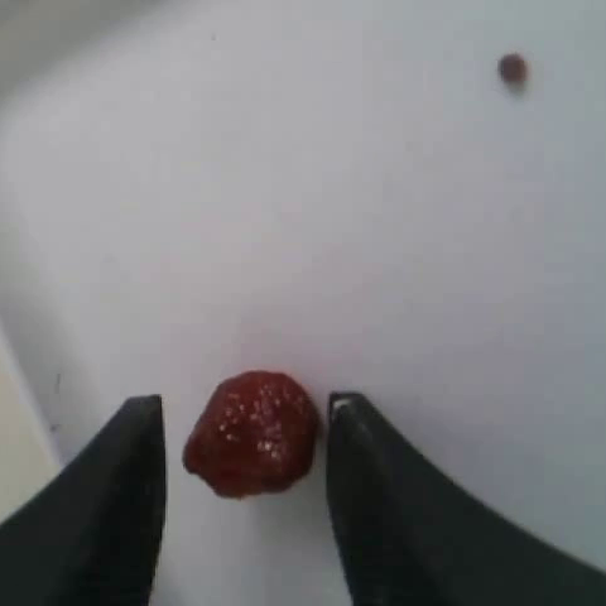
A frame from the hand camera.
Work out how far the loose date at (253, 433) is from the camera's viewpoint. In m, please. Approximately 0.122 m
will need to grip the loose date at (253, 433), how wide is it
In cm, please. Approximately 2.5 cm
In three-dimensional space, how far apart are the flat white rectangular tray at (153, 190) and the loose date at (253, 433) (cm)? Approximately 5.4 cm
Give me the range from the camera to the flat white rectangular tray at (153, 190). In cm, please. Approximately 13.0 cm
